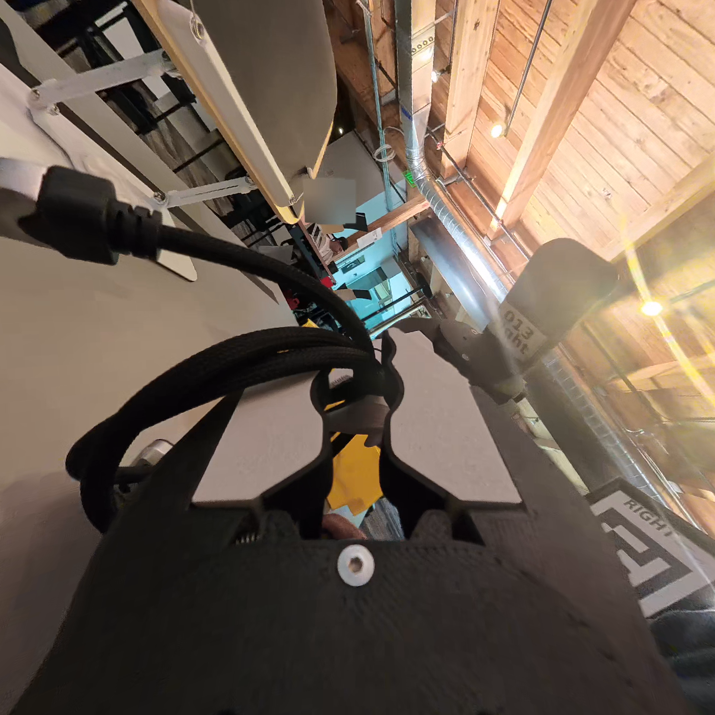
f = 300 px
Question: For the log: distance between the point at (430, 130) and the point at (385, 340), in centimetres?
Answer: 507.9 centimetres

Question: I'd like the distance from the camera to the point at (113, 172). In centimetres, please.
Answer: 35.2 centimetres

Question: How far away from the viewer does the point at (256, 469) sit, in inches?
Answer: 2.7 inches

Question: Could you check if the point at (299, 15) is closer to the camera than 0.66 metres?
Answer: yes

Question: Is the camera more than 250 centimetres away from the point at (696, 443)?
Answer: yes

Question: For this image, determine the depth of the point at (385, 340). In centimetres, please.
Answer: 11.9 centimetres

